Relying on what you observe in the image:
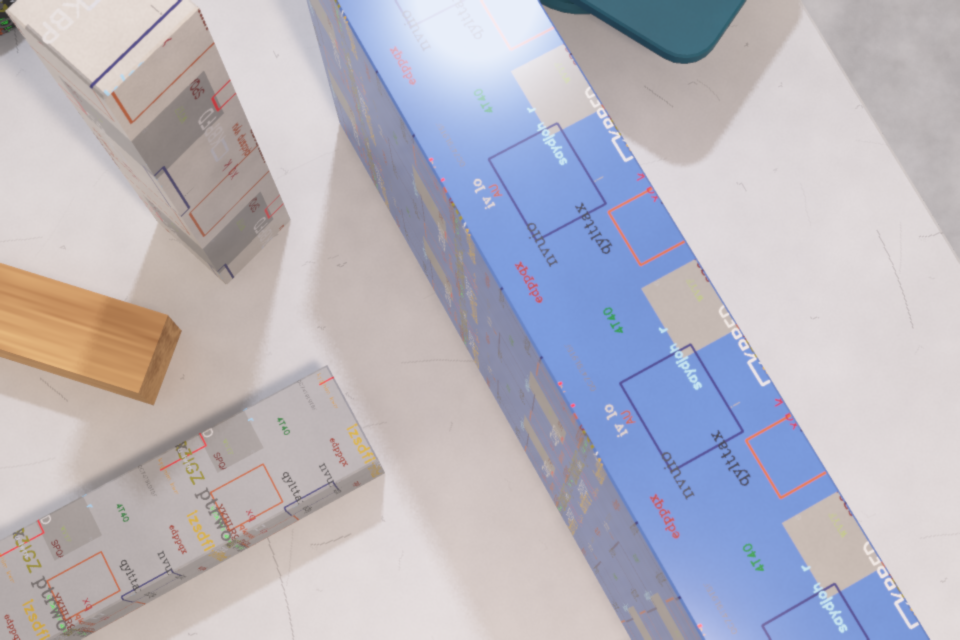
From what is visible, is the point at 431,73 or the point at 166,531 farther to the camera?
the point at 166,531

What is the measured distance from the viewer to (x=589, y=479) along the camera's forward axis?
47.2 cm

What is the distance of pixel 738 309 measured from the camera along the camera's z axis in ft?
2.08

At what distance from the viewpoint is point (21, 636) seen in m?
0.57

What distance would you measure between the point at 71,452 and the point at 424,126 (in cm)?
25.5

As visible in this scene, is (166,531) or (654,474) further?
(166,531)

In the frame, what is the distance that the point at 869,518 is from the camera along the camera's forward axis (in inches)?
24.12

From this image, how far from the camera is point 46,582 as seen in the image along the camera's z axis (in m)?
0.57

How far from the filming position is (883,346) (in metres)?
0.63

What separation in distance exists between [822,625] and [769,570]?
21 mm

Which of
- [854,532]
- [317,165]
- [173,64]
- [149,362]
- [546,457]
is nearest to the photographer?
[854,532]

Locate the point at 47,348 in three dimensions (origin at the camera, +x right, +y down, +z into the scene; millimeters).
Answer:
(-177, 12, 603)

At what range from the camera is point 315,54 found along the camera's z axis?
66.4 cm

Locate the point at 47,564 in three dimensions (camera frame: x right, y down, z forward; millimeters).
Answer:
(-168, 95, 573)

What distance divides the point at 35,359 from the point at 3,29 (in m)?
0.16

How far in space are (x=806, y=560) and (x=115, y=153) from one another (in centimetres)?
28.7

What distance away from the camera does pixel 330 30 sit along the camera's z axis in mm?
516
